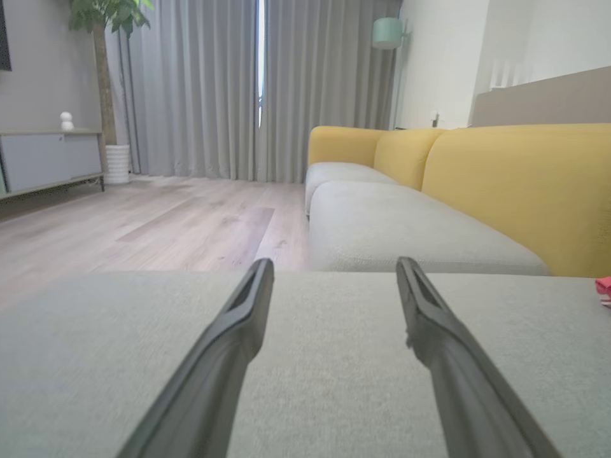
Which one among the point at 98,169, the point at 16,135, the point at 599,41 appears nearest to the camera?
the point at 599,41

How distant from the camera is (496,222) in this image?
0.965 m

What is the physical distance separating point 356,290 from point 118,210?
7.253ft

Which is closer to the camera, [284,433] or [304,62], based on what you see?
[284,433]

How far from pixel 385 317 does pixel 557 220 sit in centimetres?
66.5

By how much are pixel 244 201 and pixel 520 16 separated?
220.2 centimetres

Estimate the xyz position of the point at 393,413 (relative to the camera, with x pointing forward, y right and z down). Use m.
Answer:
(0.226, 0.067, 0.142)

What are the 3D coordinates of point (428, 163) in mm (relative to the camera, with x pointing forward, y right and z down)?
(1610, 649, -350)

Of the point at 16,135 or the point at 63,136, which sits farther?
the point at 63,136

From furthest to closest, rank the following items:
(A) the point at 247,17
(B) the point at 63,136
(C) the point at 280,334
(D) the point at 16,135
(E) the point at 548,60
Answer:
(A) the point at 247,17
(B) the point at 63,136
(D) the point at 16,135
(E) the point at 548,60
(C) the point at 280,334

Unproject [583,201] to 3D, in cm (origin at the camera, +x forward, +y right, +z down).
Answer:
(65.2, 64.1, -6.4)

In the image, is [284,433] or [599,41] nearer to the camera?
[284,433]

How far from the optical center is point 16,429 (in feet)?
0.706

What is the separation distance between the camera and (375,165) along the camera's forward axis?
2.699 meters

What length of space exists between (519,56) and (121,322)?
7.214 ft

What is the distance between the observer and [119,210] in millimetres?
2179

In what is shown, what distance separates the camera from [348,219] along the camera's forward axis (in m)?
0.881

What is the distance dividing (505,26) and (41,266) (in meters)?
2.531

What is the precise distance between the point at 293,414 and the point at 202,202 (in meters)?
2.465

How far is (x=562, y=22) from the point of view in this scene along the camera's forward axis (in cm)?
138.8

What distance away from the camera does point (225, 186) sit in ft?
10.727

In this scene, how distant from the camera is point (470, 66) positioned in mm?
1769

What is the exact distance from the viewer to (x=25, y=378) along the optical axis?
0.860 feet
